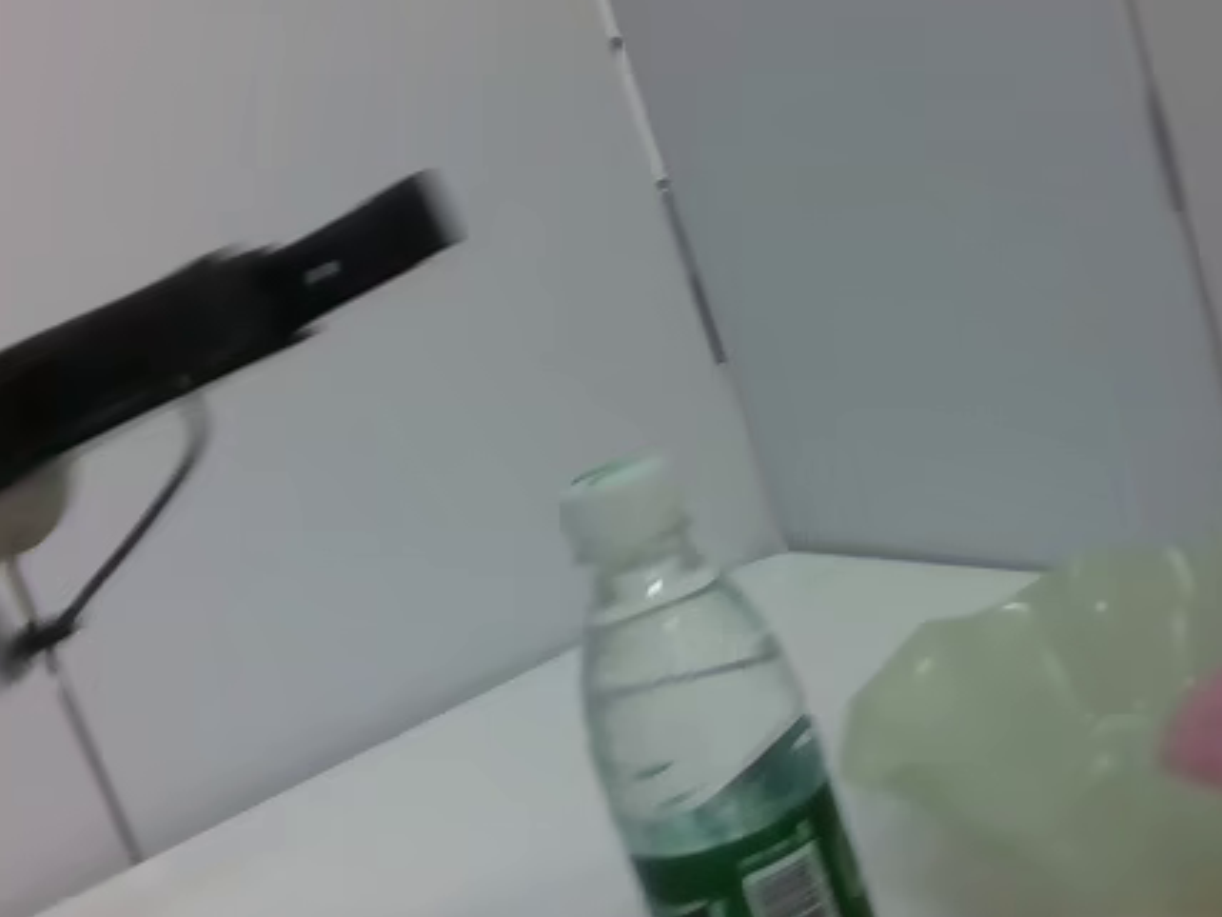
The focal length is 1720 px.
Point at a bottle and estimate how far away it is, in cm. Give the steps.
Position in the image: (706, 758)
Edges: (615, 818), (822, 752)
Apparent span = √((822 - 615)² + (818 - 752)²) = 217 px
Physical span ≈ 5.7 cm
Distance from the camera = focal length × physical span / apparent span = 1720 × 5.7 / 217 = 45.2 cm
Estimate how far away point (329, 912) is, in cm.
72.5
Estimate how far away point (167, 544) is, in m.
0.89
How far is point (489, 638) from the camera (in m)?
0.97
